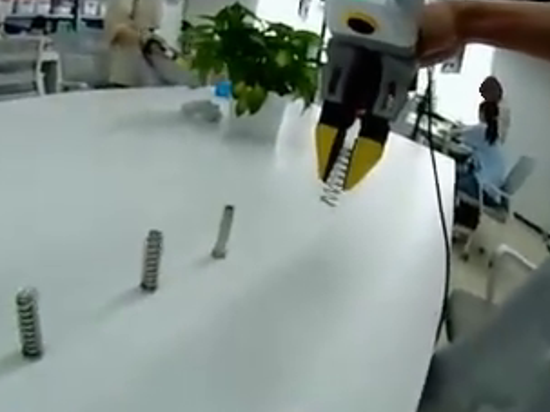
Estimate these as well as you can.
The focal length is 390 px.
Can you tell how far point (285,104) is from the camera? It's 94.1 centimetres away.
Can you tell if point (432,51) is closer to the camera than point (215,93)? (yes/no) yes
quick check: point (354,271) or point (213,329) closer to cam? Point (213,329).
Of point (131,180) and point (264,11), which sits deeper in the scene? Point (264,11) is the more distant one.
